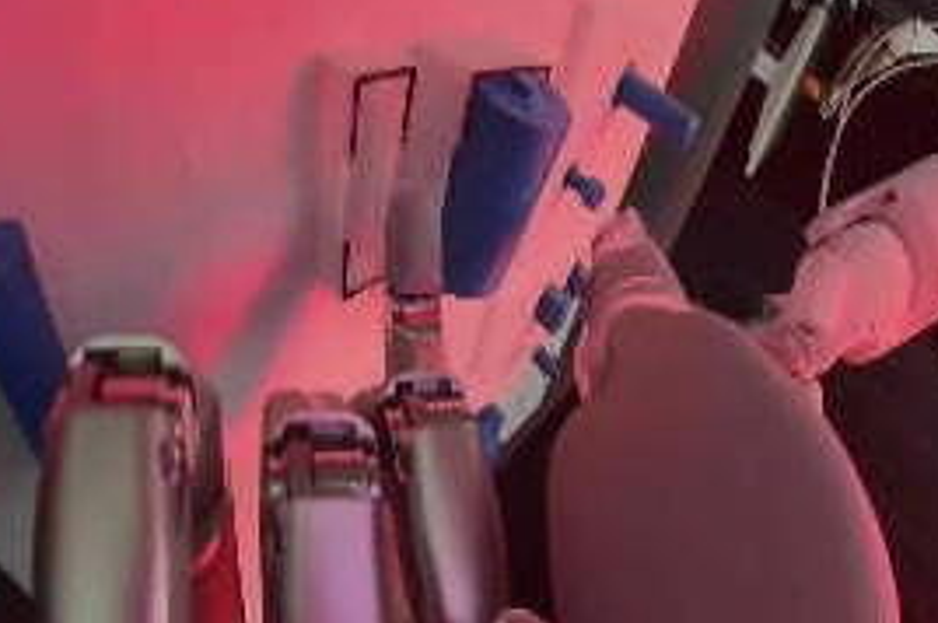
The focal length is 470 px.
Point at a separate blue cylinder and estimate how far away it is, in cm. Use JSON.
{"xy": [512, 134], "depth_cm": 12.7}
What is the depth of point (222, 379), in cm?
12.2
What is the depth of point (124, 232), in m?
0.079
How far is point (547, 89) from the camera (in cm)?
14.1
